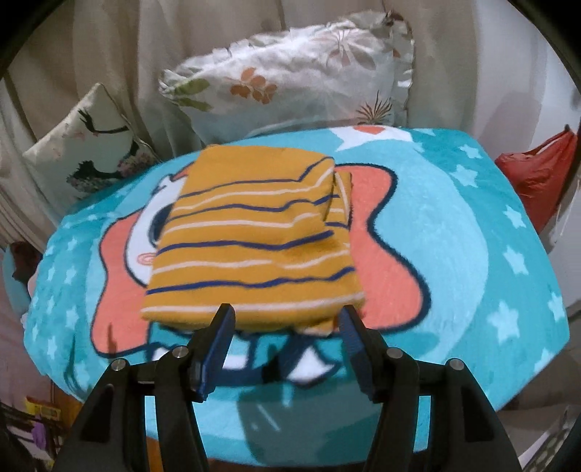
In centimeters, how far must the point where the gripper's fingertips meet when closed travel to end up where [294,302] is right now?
3.0

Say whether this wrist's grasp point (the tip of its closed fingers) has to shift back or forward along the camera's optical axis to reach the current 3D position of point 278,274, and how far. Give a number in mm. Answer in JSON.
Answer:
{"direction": "forward", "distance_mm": 47}

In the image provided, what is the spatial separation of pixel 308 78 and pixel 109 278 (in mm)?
457

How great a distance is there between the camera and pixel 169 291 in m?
0.18

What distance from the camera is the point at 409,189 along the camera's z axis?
259 mm

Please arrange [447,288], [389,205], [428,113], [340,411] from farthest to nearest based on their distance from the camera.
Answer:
1. [428,113]
2. [389,205]
3. [447,288]
4. [340,411]

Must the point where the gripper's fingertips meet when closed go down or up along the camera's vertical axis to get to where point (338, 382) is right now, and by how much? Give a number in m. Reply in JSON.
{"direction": "down", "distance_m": 0.076}

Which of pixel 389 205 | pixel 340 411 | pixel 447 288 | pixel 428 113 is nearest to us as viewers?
pixel 340 411

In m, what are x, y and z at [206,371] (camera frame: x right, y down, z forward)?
(-0.030, 0.045, 0.069)

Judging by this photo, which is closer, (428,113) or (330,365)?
(330,365)

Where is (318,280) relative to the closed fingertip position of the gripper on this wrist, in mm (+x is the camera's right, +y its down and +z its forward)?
(22, -13, 37)

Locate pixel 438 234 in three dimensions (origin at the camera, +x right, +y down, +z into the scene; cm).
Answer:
(17.6, -1.7, 21.7)

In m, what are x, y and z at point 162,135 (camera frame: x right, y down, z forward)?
(-0.298, -0.272, 0.422)

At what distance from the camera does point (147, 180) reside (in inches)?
15.77

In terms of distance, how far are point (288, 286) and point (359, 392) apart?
11.1 cm

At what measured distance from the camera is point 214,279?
17.9cm

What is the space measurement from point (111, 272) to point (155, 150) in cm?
34.7

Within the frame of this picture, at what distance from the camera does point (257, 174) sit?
0.808 feet

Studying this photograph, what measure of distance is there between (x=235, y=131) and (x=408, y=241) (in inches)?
14.51

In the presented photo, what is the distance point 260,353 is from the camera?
0.609 feet

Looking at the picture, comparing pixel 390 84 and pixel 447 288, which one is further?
pixel 390 84

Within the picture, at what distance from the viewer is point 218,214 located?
0.21m

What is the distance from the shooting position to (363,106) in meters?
0.34

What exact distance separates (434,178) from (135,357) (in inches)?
18.28

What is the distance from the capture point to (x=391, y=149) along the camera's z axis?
0.31m

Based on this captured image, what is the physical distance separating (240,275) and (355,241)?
0.13 m

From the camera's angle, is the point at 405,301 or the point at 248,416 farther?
the point at 405,301
